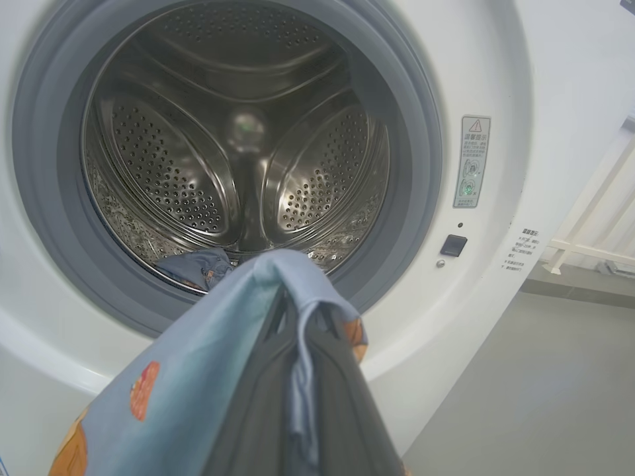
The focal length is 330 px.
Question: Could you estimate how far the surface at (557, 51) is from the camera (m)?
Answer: 0.223 m

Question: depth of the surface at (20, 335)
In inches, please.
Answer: 10.5 in

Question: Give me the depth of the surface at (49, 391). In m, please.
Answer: 0.288 m

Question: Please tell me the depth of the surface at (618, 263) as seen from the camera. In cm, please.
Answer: 139.4 cm

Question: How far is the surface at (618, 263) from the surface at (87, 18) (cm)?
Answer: 190.2 cm

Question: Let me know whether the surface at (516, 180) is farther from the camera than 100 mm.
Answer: yes

